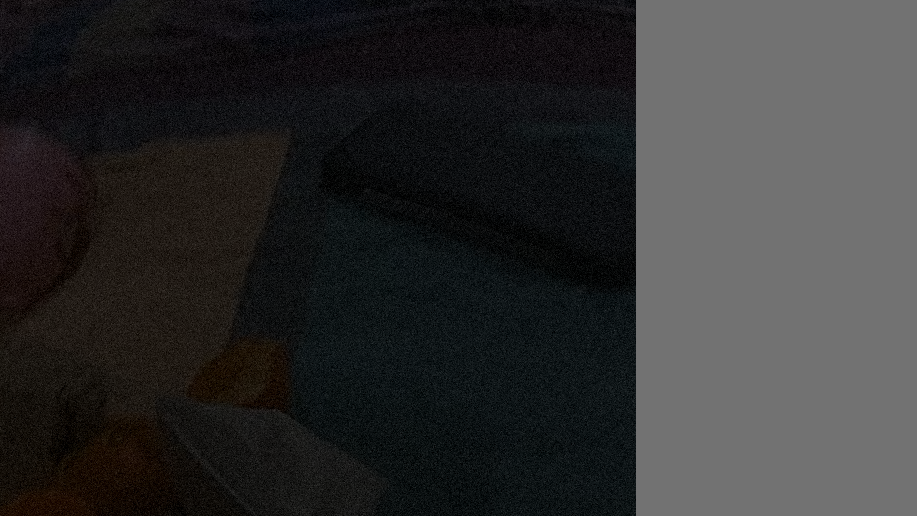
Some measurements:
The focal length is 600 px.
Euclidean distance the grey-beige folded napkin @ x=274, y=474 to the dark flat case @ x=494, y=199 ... 16.8 cm
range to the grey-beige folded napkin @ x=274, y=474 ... 12.9 cm
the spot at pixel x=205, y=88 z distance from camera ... 84.2 cm
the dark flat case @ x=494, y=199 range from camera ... 25.3 cm
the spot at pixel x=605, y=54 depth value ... 72.0 cm
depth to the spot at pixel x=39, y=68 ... 90.4 cm
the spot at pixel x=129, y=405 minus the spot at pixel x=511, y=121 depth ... -12.4 cm
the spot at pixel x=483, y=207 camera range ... 25.0 cm
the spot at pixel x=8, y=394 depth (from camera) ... 16.3 cm
